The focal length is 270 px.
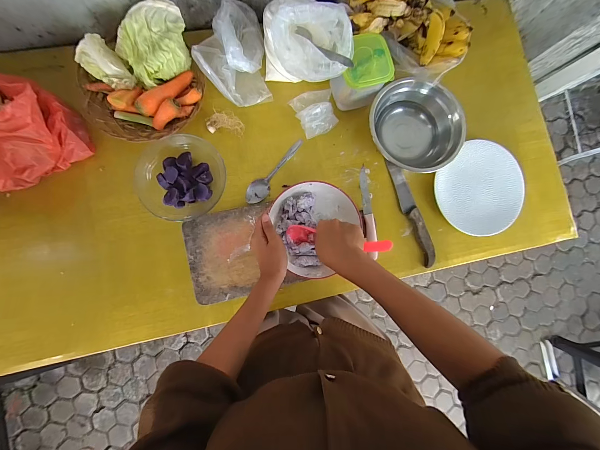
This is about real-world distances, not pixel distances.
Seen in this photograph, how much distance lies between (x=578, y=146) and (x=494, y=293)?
2.913 feet

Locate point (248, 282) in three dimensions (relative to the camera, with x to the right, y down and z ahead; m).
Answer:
(-0.100, 0.109, 0.526)

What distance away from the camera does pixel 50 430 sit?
1.172m

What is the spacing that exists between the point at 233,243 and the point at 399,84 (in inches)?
16.98

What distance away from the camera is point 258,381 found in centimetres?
34.6

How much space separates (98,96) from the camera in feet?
1.709

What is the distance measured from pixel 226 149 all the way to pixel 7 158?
35.1 centimetres

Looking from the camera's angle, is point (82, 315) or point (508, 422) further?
point (82, 315)

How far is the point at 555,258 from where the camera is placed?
1.524m

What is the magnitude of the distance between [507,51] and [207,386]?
0.911 meters

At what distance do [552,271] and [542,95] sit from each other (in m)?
1.021

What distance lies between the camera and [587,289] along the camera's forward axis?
154.3 cm

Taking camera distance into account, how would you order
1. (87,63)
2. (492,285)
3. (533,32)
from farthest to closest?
1. (492,285)
2. (533,32)
3. (87,63)

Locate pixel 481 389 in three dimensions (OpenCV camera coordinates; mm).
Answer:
(177, 160, 267)

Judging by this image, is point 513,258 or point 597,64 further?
point 513,258

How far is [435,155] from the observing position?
58.2cm

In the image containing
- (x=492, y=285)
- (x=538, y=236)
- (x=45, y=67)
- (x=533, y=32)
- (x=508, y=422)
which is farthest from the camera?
(x=492, y=285)

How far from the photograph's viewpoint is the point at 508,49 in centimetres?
65.5

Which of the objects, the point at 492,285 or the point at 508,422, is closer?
the point at 508,422

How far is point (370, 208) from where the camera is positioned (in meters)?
0.560

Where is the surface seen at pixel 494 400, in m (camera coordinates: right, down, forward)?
(0.180, 0.162, 0.254)

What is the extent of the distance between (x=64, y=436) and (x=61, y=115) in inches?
56.19

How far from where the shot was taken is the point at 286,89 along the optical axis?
1.922 ft
